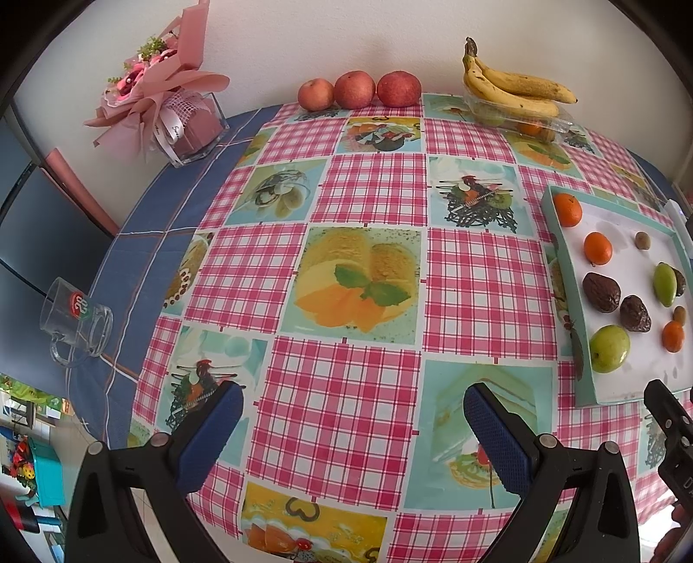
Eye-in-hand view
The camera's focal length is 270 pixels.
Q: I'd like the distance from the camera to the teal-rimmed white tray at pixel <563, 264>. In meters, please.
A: 0.187 meters
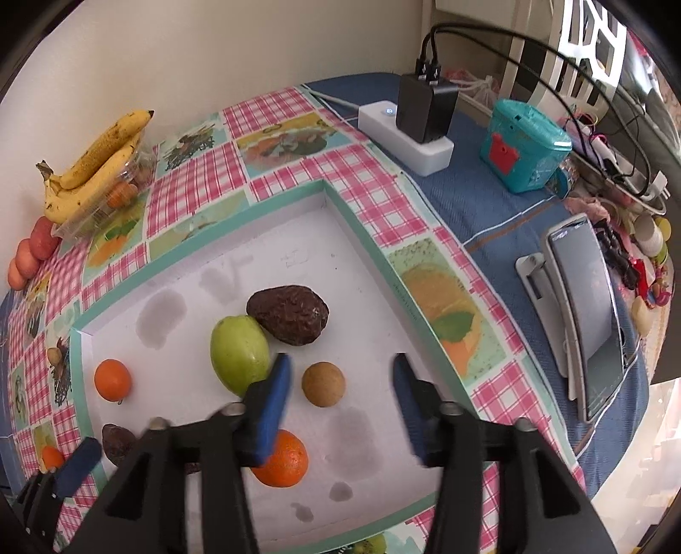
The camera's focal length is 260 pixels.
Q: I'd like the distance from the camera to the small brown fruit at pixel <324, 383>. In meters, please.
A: 0.139 meters
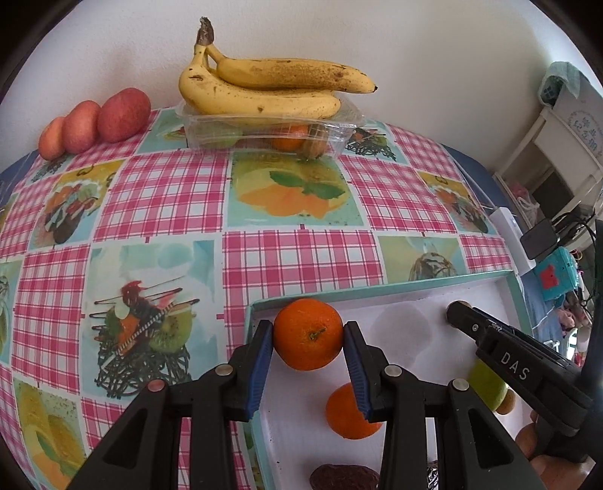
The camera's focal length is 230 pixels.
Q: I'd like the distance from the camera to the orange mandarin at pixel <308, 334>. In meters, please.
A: 0.105 meters
